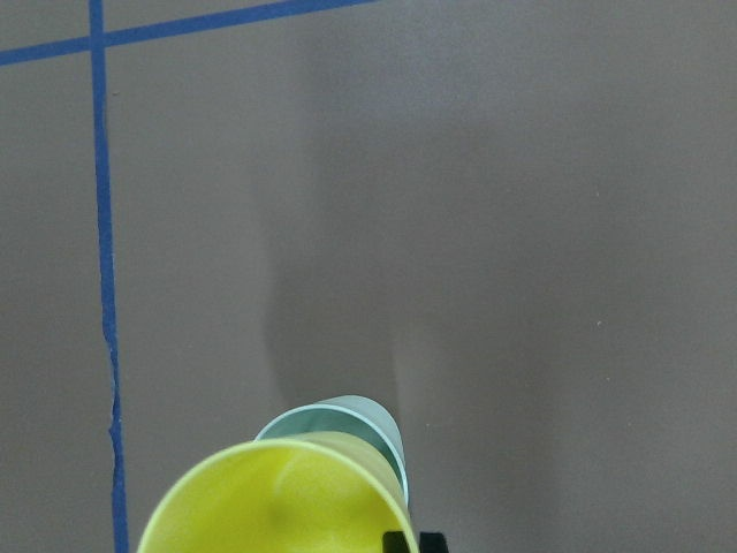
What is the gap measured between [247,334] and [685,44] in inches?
12.34

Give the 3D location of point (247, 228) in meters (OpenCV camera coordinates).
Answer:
(-0.077, -0.029, 0.338)

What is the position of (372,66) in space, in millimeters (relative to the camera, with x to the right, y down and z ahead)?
(2, -130, 331)

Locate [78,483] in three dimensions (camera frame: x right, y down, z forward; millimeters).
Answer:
(-190, 137, 347)

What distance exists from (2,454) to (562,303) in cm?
37.7

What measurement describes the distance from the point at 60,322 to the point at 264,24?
9.34 inches

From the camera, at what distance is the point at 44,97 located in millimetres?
361

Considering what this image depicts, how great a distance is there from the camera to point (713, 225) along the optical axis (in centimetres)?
30.1

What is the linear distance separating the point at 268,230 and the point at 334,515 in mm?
179

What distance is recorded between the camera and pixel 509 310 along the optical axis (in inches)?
12.39

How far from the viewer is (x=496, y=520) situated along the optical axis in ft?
1.020

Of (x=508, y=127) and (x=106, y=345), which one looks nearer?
(x=508, y=127)

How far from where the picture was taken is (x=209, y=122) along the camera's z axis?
344 mm

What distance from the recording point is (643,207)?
0.307m

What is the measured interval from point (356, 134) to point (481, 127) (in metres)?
0.077

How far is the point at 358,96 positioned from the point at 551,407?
0.724 ft

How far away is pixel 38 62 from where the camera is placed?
36.3cm

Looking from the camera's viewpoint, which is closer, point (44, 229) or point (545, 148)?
point (545, 148)

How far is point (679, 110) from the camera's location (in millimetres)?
306

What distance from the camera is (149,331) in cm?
34.5
